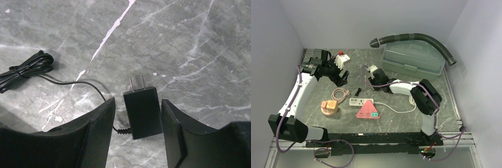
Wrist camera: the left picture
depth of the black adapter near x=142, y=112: 6 in
